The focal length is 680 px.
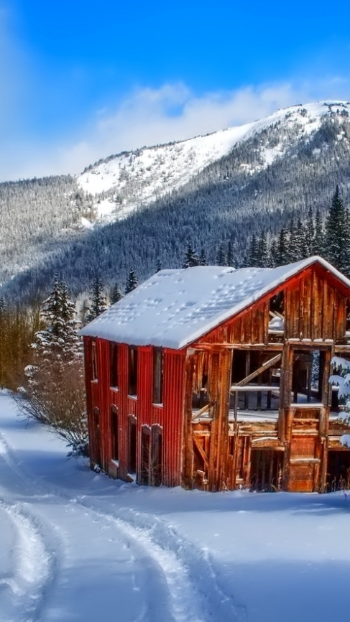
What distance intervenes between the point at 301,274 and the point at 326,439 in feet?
18.0

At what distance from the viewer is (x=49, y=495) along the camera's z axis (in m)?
21.3

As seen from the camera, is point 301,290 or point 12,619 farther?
point 301,290

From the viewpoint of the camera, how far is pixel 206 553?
11078 mm

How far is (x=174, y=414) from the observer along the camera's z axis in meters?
20.7

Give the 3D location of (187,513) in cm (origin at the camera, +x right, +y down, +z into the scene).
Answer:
(29, 476, 1558)

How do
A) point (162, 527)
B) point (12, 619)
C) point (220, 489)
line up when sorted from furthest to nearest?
point (220, 489) → point (162, 527) → point (12, 619)

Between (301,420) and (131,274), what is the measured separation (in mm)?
47044

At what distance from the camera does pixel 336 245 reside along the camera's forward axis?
47841mm

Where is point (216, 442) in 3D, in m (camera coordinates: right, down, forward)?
(1.29, 4.07, 20.65)

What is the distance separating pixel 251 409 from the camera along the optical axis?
26022 millimetres

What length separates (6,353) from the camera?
2959 inches

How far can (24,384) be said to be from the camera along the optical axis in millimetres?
59780

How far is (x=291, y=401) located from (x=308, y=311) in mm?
3040

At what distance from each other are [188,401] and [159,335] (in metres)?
2.43

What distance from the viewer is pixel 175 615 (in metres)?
8.43

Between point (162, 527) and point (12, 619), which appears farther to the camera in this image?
point (162, 527)

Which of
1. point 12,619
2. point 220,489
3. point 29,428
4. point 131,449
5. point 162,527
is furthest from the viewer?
point 29,428

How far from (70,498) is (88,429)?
8.67 meters

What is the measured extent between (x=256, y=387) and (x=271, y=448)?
216 centimetres

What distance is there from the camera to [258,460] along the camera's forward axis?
23541 mm

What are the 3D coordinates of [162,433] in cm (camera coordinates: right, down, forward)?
(-41, 393, 2144)

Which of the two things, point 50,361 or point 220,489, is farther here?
point 50,361
